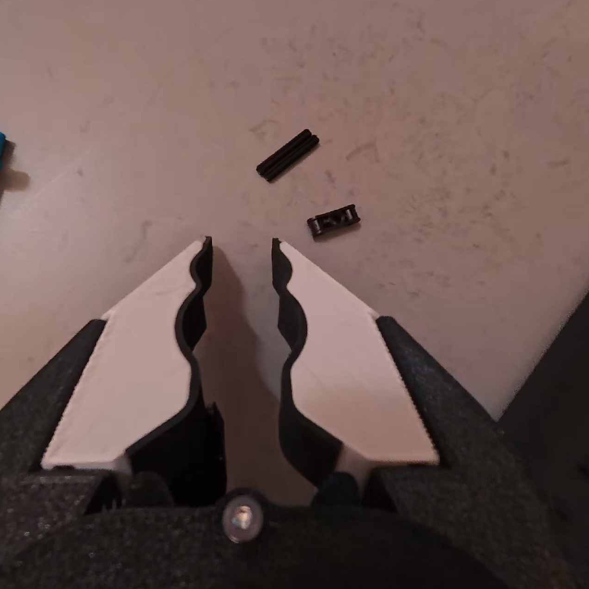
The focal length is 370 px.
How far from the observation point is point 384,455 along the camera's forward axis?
0.221ft

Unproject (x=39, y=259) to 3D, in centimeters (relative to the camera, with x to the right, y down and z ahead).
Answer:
(-10.2, -1.4, 13.7)

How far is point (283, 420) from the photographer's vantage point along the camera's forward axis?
8.2 centimetres

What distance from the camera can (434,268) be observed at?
183mm

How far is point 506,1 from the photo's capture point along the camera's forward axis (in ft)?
0.688

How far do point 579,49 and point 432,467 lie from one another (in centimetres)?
25.7

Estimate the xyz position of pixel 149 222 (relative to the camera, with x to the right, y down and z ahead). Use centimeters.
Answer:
(-6.2, -3.0, 15.0)

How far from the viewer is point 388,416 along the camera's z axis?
0.074m

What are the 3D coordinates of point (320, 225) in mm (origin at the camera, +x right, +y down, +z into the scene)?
(10, -30, 163)

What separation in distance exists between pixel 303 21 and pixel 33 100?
130 millimetres

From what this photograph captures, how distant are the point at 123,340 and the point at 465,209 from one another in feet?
0.559

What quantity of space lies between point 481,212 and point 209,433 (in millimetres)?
163

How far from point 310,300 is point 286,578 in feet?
0.210

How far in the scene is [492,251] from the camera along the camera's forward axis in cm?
19.2

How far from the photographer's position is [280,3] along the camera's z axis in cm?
17.5

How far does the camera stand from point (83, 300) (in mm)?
140

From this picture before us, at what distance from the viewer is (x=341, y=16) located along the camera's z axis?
7.22 inches
